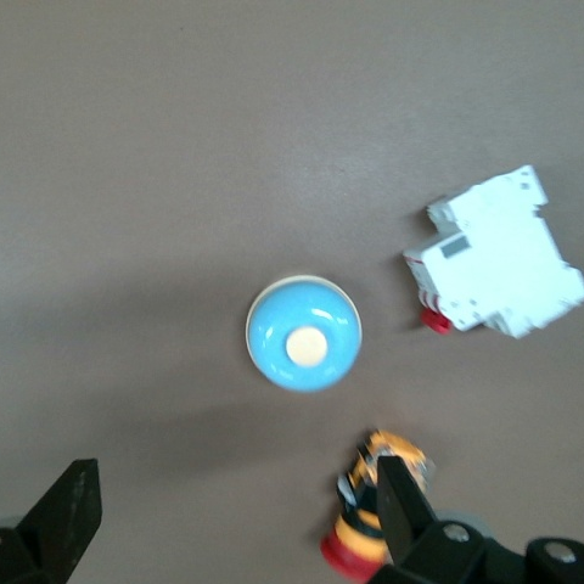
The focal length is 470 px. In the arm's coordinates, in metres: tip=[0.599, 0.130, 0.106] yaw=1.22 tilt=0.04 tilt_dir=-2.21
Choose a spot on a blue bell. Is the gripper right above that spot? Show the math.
Blue bell: at (304, 335)
Spot straight below the gripper: (255, 376)
Offset right in the image ≈ 0.027 m
Offset up in the image ≈ 0.032 m
Image right, in the arm's axes = (cos(yaw), sin(yaw)) = (cos(1.22), sin(1.22)) = (0.344, 0.939)
Image up, in the arm's axes = (-sin(yaw), cos(yaw)) = (-0.939, 0.344)
Move = offset right × image right + offset up × image up = 0.027 × (0.344, 0.939) + 0.032 × (-0.939, 0.344) = (-0.021, 0.036) m
Goal = tip + move = (0.599, 0.130) + (-0.021, 0.036) = (0.578, 0.166) m
Distance to move = √((-0.021)² + 0.036²) = 0.042 m
Lined up (within 0.02 m)? 0.042 ≥ 0.02, so no
